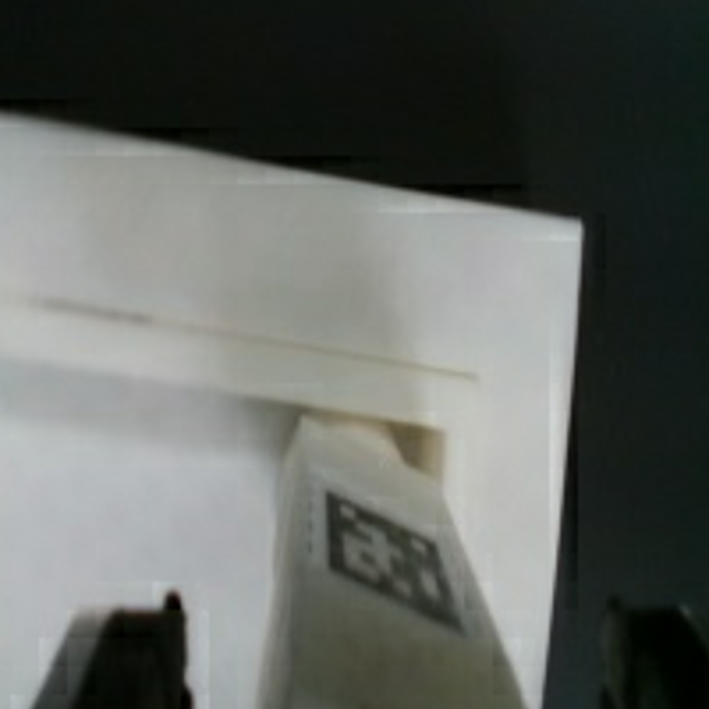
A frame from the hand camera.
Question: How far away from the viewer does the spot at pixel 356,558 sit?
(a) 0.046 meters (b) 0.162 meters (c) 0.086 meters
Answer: c

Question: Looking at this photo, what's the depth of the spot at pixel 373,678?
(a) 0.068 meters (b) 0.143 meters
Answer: a

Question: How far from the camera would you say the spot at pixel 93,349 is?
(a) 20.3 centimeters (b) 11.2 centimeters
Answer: b

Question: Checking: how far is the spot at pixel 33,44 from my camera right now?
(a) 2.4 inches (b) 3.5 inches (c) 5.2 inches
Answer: c

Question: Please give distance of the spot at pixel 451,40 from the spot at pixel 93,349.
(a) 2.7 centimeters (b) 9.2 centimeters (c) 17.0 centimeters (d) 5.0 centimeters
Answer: b

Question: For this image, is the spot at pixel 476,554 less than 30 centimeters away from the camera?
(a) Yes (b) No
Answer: a

